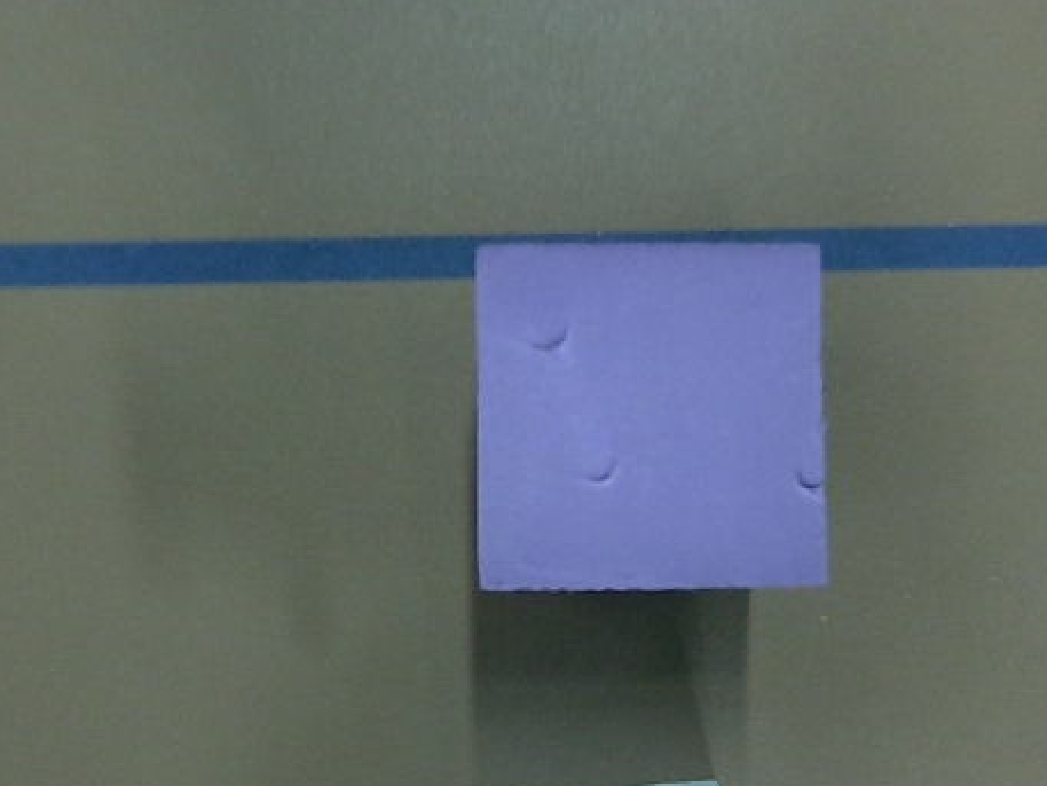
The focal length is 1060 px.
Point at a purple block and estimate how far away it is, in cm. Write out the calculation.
Pixel: (651, 372)
Edge pixels: (651, 244), (651, 587)
Size in pixels = 587 − 244 = 343 px
Physical size ≈ 6.1 cm
Depth = focal length × physical size / size in pixels = 1060 × 6.1 / 343 = 18.9 cm
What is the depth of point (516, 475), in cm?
18.6
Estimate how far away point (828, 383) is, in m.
0.25
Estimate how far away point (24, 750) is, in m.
0.24
